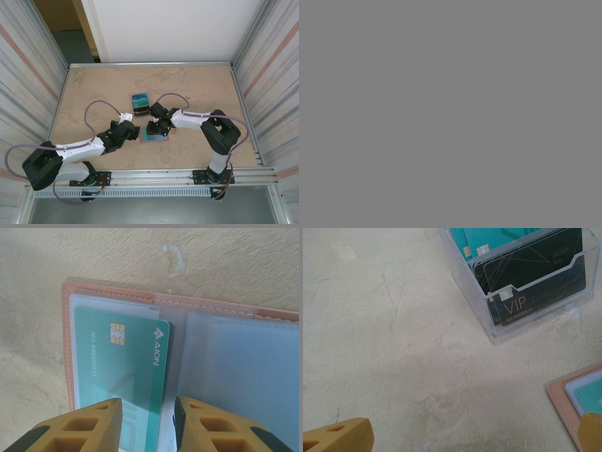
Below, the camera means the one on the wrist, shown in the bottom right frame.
Do I correct left or right to get aligned with the card holder at x=565, y=392?

right

How far should the end effector advance along its axis to be level with the card holder at x=565, y=392? Answer in centimetres. Digits only.

6.1

